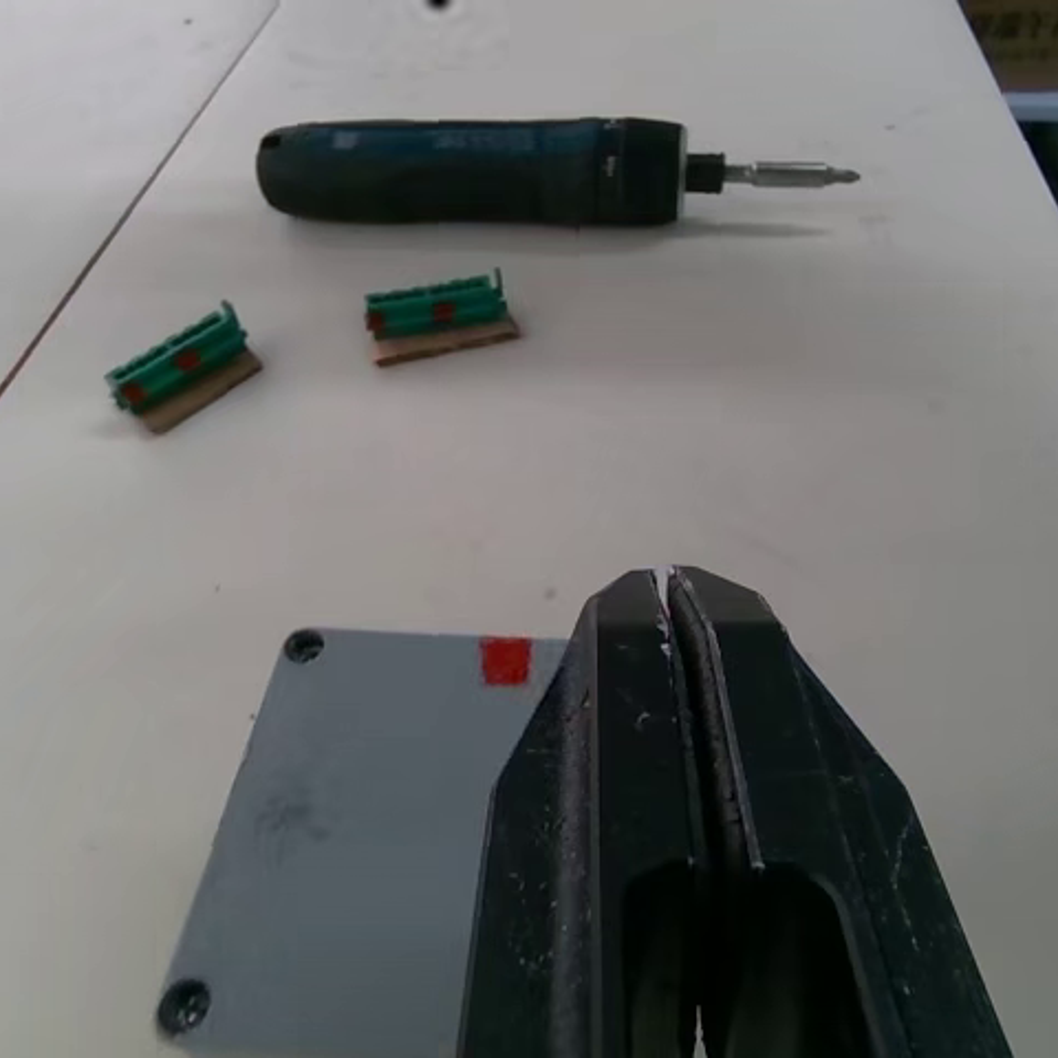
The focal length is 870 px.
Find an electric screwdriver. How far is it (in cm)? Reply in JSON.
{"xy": [587, 170], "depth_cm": 32.4}
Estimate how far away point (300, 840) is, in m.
0.139
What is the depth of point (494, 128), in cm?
33.2
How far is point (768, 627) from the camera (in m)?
0.076
